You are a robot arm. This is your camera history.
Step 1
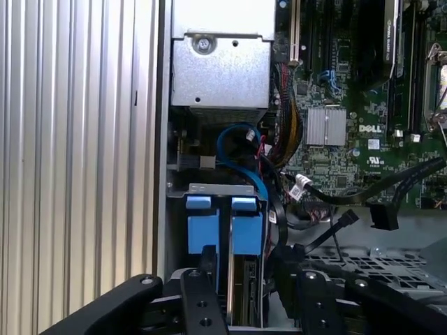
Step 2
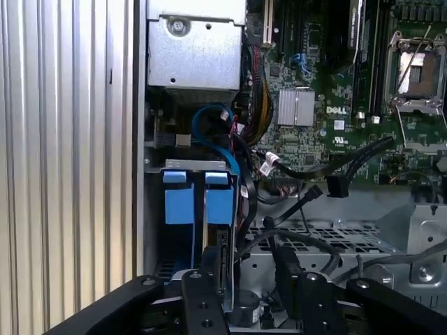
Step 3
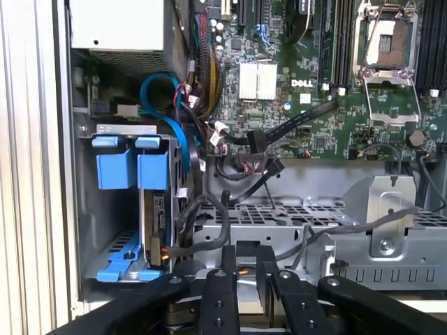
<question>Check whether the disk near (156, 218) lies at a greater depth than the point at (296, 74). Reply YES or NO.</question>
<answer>NO</answer>
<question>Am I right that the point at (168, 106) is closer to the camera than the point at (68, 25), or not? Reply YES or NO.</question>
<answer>NO</answer>
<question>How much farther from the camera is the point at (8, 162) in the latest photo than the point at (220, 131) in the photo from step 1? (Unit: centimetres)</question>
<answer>8.7 cm</answer>
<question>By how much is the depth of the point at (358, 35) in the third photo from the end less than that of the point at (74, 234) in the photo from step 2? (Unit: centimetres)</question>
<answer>5.5 cm</answer>
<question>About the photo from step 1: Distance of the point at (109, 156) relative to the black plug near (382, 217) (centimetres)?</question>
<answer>about 30.4 cm</answer>
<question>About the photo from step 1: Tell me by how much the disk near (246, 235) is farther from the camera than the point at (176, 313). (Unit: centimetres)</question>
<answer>about 8.4 cm</answer>
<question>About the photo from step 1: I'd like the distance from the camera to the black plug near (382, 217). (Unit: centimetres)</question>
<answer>about 14.4 cm</answer>
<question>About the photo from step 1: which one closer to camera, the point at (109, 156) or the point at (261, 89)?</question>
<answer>the point at (261, 89)</answer>
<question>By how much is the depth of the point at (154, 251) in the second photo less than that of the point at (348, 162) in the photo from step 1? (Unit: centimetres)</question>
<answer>6.2 cm</answer>
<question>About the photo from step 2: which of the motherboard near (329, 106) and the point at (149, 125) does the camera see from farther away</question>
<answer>the motherboard near (329, 106)</answer>
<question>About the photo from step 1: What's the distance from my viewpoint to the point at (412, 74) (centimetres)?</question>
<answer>about 30.9 cm</answer>
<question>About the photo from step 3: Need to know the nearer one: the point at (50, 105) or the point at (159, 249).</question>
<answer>the point at (159, 249)</answer>
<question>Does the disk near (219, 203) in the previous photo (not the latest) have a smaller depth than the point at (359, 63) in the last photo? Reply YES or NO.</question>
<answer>YES</answer>
